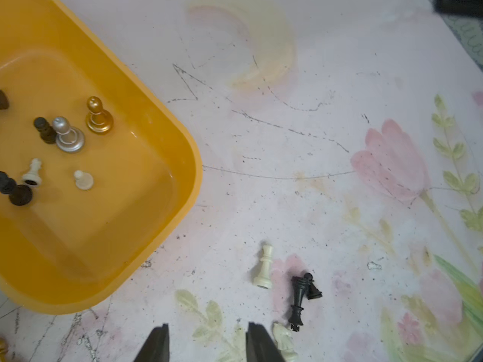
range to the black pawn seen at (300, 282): 0.252 meters
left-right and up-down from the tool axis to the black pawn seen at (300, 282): right by 0.091 meters; down by 0.097 meters
